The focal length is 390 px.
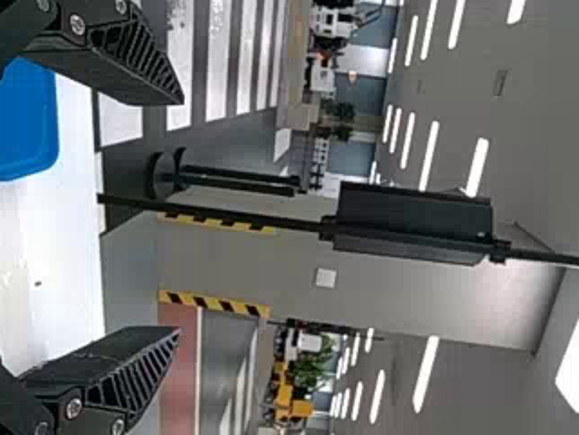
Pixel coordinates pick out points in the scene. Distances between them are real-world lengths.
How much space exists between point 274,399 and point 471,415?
6902 millimetres

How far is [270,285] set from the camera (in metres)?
2.71

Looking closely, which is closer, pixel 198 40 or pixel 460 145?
pixel 198 40

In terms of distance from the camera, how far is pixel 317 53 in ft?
30.11

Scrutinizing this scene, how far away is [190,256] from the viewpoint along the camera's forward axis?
2738 millimetres

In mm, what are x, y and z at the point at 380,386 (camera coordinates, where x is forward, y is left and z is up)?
(6879, -1640, -3034)

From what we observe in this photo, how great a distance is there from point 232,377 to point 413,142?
17.467 feet

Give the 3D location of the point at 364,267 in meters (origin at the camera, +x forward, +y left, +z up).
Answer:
(2.581, -0.504, -0.332)

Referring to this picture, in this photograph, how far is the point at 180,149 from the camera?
2.93m

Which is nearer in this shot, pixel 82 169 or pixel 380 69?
pixel 82 169

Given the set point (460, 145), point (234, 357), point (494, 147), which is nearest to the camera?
point (494, 147)

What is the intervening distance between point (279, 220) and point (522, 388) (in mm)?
2358

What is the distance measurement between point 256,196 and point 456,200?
1651mm

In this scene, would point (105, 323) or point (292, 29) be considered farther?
point (292, 29)

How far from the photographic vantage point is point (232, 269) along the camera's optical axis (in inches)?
107.07

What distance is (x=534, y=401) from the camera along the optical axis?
8.378 feet

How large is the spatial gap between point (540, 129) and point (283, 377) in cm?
864.1

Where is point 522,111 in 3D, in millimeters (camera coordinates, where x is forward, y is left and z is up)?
(3320, -2085, 953)

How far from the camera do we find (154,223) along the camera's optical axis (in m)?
2.65

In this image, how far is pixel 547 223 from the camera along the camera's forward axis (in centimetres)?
268.9

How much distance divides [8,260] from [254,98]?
465.3 centimetres

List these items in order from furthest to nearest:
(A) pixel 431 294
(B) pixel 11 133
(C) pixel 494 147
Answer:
1. (C) pixel 494 147
2. (A) pixel 431 294
3. (B) pixel 11 133

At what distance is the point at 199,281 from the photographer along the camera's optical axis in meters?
2.78
